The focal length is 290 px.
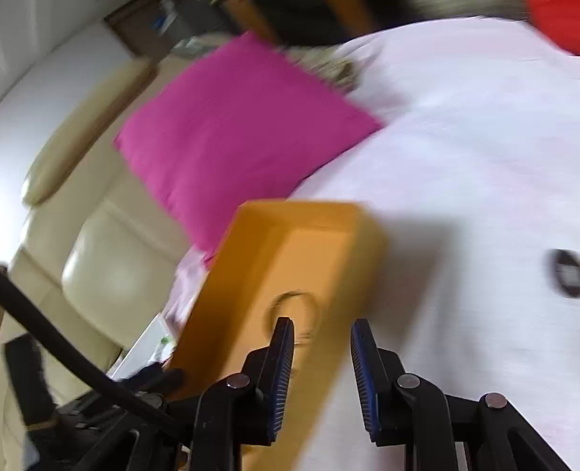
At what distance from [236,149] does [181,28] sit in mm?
4332

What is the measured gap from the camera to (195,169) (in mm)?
428

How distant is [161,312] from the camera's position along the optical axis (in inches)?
20.01

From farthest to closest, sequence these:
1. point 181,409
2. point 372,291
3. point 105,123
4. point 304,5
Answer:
point 304,5 → point 105,123 → point 372,291 → point 181,409

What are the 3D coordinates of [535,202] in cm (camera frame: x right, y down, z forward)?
(23.0, -3.5, 20.2)

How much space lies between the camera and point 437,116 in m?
0.383

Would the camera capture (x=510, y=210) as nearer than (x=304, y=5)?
Yes

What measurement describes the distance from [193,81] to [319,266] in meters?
0.410

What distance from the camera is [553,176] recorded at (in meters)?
0.200

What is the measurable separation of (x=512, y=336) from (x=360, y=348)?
156mm

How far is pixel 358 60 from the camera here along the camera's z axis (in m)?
0.500

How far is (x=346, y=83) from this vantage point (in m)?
0.511

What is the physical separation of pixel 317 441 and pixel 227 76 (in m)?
0.540

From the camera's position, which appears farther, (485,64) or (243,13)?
(243,13)

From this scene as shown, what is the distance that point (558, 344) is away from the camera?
0.428ft

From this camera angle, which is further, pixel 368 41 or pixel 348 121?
pixel 368 41

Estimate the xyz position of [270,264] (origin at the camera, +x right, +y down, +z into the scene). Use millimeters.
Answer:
(-25, 37, 372)

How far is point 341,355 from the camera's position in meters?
0.238

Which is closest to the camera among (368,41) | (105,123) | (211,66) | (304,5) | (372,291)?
(372,291)

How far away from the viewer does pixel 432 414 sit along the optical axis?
57 mm

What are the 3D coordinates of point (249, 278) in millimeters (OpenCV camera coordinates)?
(-55, 57, 386)

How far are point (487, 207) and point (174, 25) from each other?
4.727m

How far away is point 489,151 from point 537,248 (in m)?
0.141
